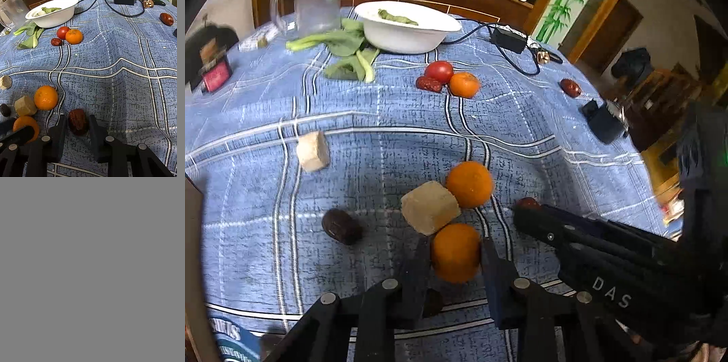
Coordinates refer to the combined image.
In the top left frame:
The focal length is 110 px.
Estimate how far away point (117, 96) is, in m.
0.123
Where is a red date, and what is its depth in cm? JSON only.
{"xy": [78, 122], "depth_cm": 11.5}
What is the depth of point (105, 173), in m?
0.090
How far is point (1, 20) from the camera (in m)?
0.286
